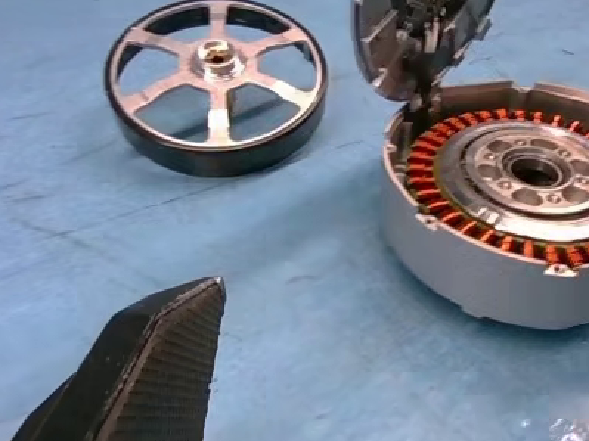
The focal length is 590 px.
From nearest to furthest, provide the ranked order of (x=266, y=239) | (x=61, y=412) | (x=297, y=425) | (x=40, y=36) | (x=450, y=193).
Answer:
(x=61, y=412) → (x=297, y=425) → (x=450, y=193) → (x=266, y=239) → (x=40, y=36)

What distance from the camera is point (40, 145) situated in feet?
0.756

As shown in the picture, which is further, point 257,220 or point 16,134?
point 16,134

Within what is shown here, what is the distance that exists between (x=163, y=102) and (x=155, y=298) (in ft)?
0.570

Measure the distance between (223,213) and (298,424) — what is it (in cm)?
8.1

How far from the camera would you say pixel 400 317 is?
0.529 ft

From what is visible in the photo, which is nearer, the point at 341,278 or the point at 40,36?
the point at 341,278

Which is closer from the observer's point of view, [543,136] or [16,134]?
[543,136]

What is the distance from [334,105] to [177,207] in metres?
0.086

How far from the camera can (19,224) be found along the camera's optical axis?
0.643ft

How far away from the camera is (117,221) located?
19.6cm

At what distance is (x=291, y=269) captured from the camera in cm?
17.7

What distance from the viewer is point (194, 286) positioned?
9.9 cm

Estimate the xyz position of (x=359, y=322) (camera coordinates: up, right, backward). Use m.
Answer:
(-0.028, 0.018, -0.161)

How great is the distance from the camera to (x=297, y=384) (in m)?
0.147

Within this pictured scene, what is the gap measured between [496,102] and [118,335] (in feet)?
0.527

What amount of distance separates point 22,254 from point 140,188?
43 mm

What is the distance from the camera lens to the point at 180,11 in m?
0.243

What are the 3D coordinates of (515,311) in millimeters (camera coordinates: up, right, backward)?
(-24, 57, -146)

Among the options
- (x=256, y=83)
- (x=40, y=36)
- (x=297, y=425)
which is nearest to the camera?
(x=297, y=425)

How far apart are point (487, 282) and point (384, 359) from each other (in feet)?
0.110

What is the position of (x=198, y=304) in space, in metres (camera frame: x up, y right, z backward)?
(-0.014, -0.015, -0.097)

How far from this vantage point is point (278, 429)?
13.8 cm
